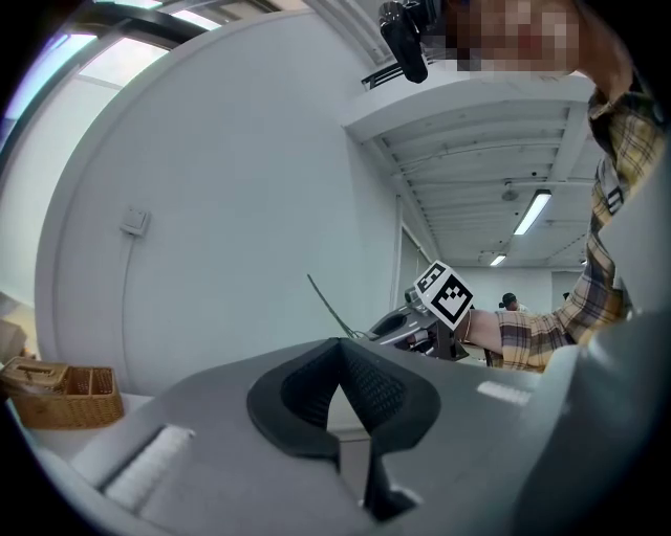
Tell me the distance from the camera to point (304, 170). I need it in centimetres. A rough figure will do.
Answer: The distance between the camera and point (304, 170) comes out to 76 cm.
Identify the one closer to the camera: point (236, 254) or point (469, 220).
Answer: For point (236, 254) versus point (469, 220), closer to the camera is point (236, 254).
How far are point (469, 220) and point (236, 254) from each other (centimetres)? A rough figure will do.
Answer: As the crow flies, point (469, 220) to point (236, 254) is 321 cm.
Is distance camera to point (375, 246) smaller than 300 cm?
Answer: yes
